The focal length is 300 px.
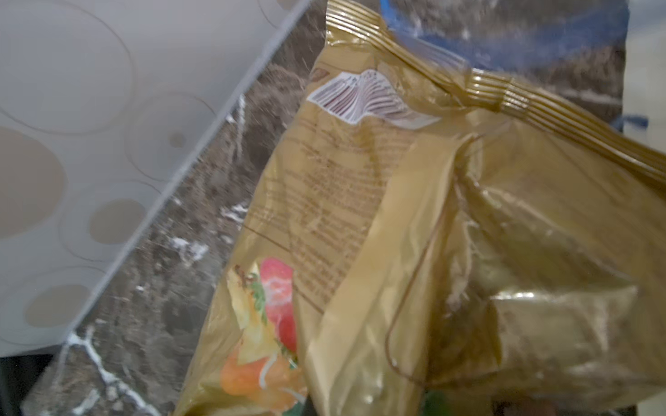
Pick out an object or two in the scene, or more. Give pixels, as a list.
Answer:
- blurred gold foil bag (438, 243)

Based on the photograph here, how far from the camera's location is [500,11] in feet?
0.752

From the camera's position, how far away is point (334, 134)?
0.358 ft

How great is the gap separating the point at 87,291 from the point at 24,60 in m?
0.251

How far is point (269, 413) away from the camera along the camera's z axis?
0.336 feet

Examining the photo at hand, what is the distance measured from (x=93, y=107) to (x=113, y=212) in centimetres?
11.6

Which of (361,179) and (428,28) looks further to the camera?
(428,28)

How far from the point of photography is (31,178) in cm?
29.9

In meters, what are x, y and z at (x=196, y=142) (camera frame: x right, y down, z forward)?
(-0.167, -0.076, 0.390)

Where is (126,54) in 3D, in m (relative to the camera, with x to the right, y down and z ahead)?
(-0.191, -0.135, 0.298)

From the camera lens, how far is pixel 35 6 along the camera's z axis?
0.807 feet

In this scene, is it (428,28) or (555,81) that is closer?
(555,81)

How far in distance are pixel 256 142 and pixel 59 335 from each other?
344 mm

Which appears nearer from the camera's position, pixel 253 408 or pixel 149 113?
pixel 253 408

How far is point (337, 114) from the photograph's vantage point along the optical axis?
116 mm

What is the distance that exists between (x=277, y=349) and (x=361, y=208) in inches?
2.13

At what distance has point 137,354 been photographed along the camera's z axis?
286mm

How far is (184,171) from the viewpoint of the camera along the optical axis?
0.394 metres
